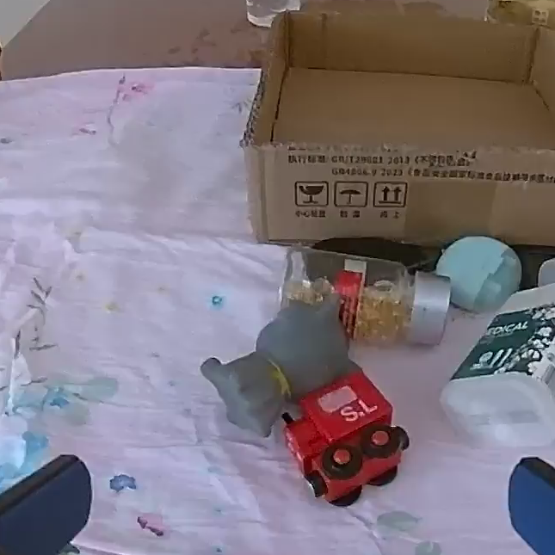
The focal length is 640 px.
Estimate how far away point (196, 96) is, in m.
0.549
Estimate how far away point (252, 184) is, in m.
0.383
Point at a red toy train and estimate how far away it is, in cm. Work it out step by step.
Position in the image: (343, 440)
Edge pixels: (319, 389), (371, 483)
Apparent span = √((371 - 319)² + (483 - 389)²) = 107 px
Actual span ≈ 5.1 cm
Depth = focal length · actual span / apparent span = 640 · 5.1 / 107 = 30.5 cm
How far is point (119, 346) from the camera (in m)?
0.358
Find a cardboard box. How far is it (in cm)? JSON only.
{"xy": [377, 161], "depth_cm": 36.6}
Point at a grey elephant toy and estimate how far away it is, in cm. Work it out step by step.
Position in the image: (300, 348)
Edge pixels: (225, 405), (340, 324)
Apparent span = √((340 - 225)² + (405 - 324)²) = 141 px
Actual span ≈ 6.9 cm
Depth = focal length · actual span / apparent span = 640 · 6.9 / 141 = 31.3 cm
